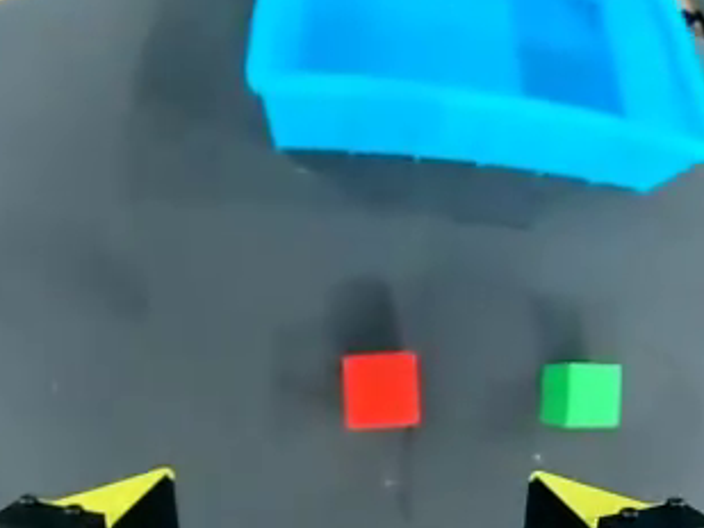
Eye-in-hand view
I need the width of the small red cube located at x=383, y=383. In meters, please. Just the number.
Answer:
0.030
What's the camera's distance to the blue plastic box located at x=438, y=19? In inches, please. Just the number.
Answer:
10.1
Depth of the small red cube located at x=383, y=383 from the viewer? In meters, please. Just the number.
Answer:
0.198
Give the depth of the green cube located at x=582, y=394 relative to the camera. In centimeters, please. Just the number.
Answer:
20.2
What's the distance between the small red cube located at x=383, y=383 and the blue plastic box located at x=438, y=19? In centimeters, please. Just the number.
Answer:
22.0
